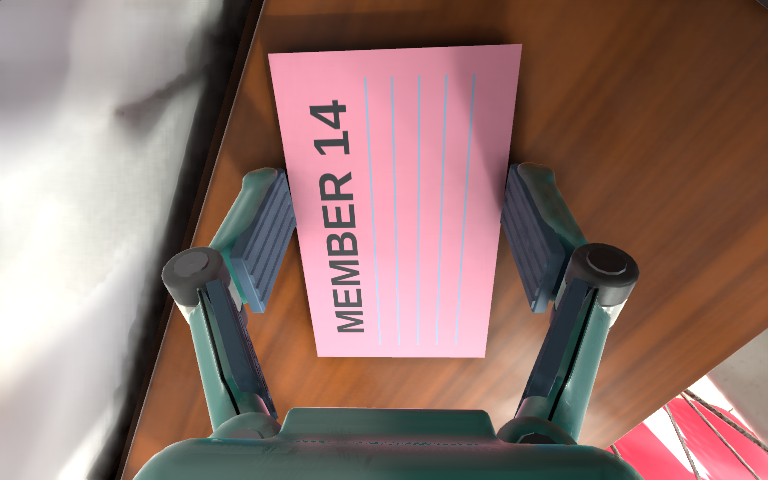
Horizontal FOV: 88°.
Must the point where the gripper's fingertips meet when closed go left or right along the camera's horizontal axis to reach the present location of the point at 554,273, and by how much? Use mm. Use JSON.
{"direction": "right", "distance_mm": 40}

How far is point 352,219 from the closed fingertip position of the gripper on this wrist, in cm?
2.0

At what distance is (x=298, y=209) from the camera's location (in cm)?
14.6

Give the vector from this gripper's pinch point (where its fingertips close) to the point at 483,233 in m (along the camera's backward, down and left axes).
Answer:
(-0.012, 0.009, -0.033)

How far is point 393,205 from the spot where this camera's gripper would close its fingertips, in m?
0.008

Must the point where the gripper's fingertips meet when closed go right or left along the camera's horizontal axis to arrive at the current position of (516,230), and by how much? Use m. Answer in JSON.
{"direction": "right", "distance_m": 0.038}

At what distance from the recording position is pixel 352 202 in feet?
0.47

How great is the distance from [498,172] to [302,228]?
0.07m

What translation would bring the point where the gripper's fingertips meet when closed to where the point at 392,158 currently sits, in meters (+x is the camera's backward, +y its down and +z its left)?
(0.001, -0.017, 0.001)

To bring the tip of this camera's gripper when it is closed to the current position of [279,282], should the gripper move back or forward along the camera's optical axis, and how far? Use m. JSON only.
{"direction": "forward", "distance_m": 0.037}

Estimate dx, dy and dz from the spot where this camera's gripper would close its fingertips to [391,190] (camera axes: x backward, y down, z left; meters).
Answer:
(-0.005, -0.006, 0.001)

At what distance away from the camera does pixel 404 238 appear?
0.15 meters

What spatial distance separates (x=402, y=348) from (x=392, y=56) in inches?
4.71

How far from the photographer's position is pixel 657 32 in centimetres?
12.0

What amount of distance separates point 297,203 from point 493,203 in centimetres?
7.1

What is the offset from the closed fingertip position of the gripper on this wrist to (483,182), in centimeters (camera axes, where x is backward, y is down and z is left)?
(-0.2, -0.9, -3.0)

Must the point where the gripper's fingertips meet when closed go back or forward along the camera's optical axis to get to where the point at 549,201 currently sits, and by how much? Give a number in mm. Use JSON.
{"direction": "back", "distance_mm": 22}

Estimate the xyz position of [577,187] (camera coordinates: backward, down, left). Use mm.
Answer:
(-145, -19, -71)

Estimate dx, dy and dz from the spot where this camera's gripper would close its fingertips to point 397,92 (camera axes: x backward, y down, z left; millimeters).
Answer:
(11, -35, 0)

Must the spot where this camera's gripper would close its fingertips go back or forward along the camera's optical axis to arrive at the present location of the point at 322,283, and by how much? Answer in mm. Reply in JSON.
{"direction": "forward", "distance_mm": 27}
